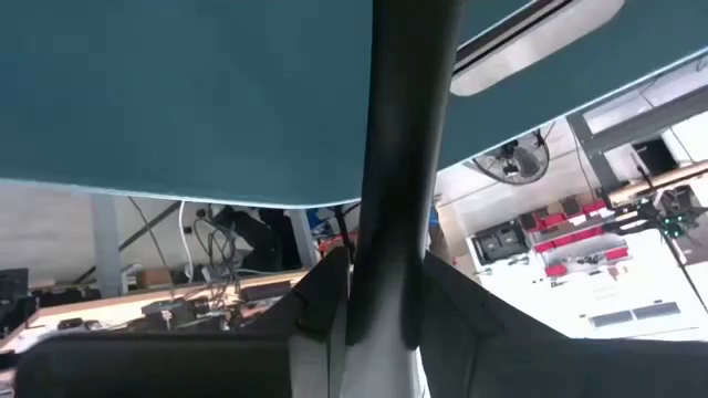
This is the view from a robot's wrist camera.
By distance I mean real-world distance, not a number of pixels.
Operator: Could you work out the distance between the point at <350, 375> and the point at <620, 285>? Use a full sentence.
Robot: The actual distance between the point at <350, 375> and the point at <620, 285> is close to 476.0 cm.
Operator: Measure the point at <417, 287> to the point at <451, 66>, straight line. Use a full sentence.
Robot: From the point at <417, 287> to the point at <451, 66> it is 5.0 cm.
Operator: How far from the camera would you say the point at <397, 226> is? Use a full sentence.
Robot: The scene depth at the point at <397, 226> is 7.8 cm.
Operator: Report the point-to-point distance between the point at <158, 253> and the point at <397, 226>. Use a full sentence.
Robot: The distance of the point at <158, 253> from the point at <397, 226> is about 320.4 cm.
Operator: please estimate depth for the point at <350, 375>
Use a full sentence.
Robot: In this image, the depth of the point at <350, 375> is roughly 9.1 cm.
